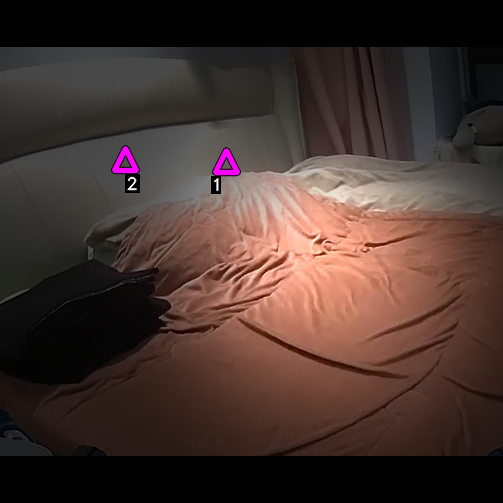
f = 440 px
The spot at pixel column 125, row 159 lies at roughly 1383mm from the camera.
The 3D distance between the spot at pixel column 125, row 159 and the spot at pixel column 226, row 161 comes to 471mm.
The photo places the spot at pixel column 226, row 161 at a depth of 1743mm.
